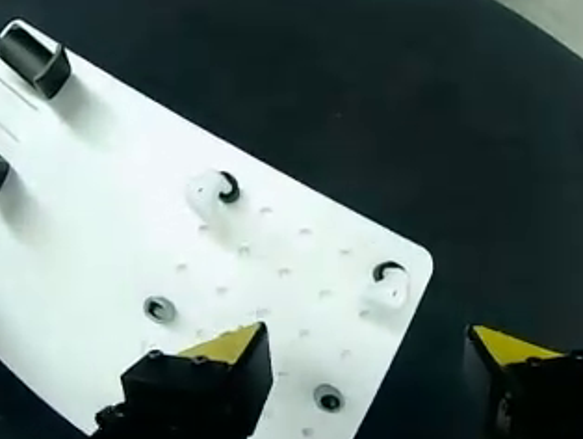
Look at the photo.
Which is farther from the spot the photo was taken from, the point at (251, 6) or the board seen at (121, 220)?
The point at (251, 6).

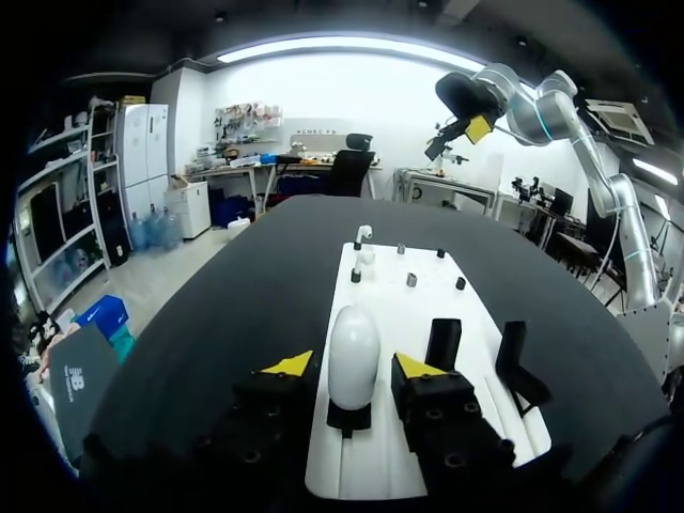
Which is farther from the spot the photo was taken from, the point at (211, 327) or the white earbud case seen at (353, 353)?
The point at (211, 327).

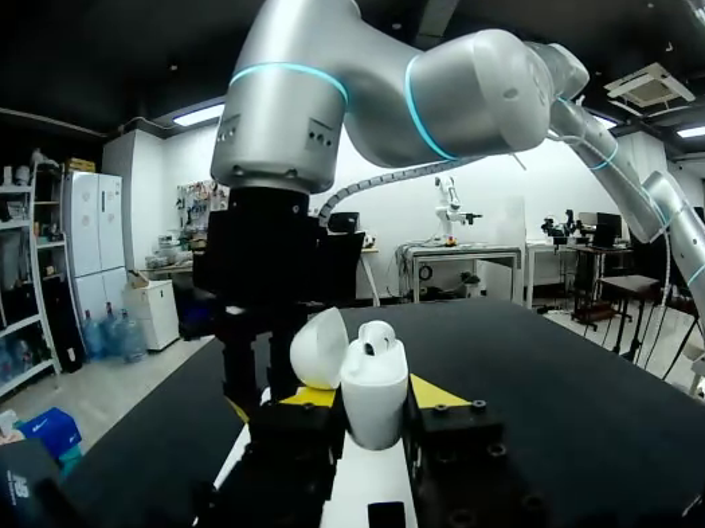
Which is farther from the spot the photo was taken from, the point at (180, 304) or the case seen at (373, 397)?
The point at (180, 304).

